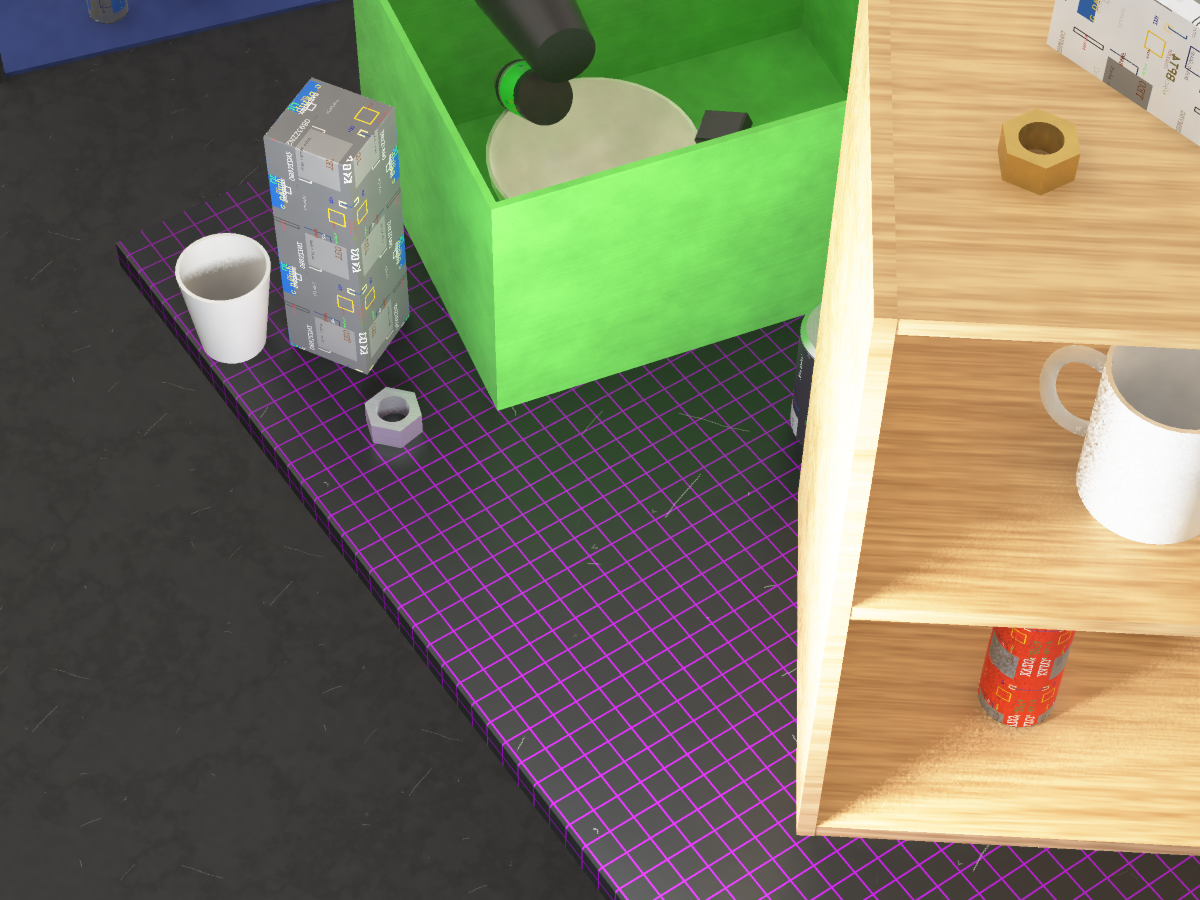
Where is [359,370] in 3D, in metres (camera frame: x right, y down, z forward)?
(-0.184, -0.061, 1.927)

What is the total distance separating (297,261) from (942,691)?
565 millimetres

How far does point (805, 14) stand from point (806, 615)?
0.67m

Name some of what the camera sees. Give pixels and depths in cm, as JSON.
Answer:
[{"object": "bottle", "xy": [532, 94], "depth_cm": 190.6}, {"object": "cup", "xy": [226, 294], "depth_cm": 194.3}]

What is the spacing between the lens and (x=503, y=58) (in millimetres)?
2054

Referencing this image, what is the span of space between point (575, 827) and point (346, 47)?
1.91 metres

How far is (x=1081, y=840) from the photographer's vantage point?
1.67 metres

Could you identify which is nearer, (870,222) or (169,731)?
(870,222)

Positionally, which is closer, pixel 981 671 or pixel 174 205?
pixel 981 671

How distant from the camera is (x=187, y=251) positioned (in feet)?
6.21

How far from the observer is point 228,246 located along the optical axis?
1911mm

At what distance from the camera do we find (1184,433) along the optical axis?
55.97 inches

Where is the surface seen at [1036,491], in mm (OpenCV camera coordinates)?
(265, 25, 1528)

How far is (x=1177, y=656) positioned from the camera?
176.4 centimetres

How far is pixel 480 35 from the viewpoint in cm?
202.4

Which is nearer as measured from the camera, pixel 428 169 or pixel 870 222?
pixel 870 222

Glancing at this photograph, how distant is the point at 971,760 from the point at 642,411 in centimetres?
38.1

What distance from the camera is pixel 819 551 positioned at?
1594 millimetres
